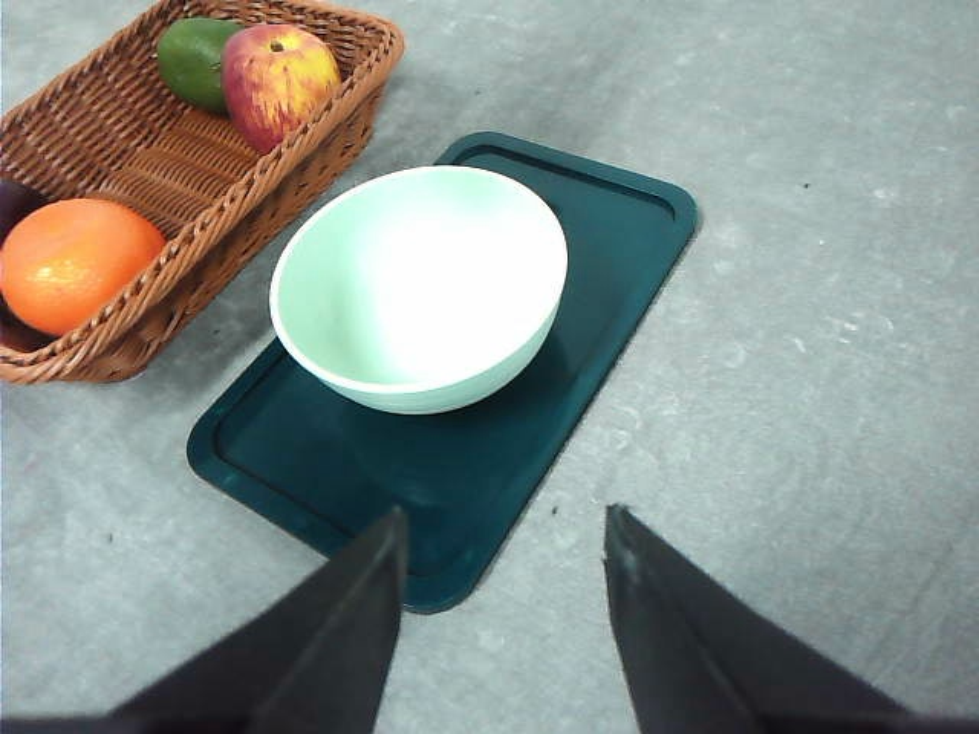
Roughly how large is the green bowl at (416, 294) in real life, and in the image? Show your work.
Physical size: about 12.7 cm
Edges: (289, 242), (549, 328)
Apparent size = sqrt((549 - 289)^2 + (328 - 242)^2) = 274 px
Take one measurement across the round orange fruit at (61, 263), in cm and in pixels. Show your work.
Physical size: about 7.2 cm
Edges: (12, 310), (123, 206)
Apparent size = sqrt((123 - 12)^2 + (310 - 206)^2) = 152 px
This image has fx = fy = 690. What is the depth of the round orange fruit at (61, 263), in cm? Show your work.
Distance from the camera = focal length * physical size / apparent size = 690 * 7.2 / 152 = 32.7 cm
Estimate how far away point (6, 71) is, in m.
0.563
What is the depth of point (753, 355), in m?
0.336
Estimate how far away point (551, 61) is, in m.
0.487
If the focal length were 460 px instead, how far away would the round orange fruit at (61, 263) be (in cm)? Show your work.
Distance from the camera = focal length * physical size / apparent size = 460 * 7.2 / 152 = 21.8 cm
